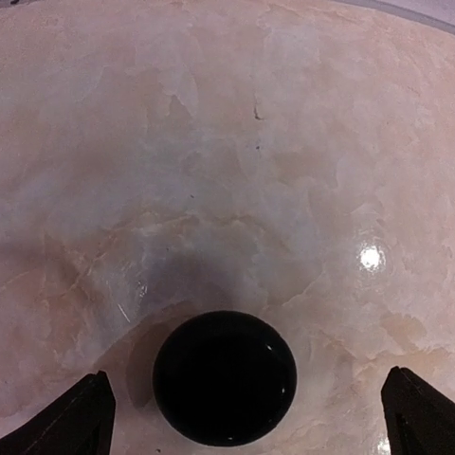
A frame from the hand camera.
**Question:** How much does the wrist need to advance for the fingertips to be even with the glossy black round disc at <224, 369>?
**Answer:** 0.7cm

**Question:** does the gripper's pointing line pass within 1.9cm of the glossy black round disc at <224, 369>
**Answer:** yes

